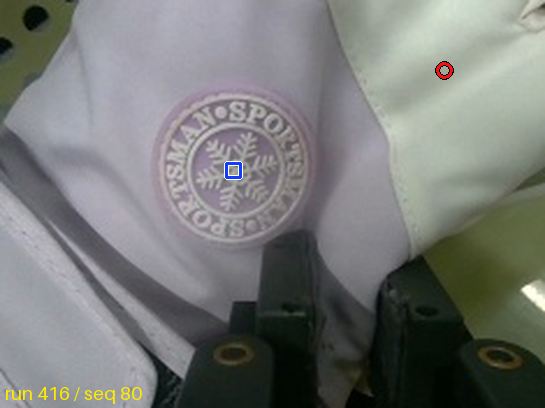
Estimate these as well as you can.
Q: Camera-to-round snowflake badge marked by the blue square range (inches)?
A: Around 3.5 in
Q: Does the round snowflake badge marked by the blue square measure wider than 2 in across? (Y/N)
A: N
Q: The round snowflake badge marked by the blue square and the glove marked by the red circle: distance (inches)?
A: Around 1.6 in
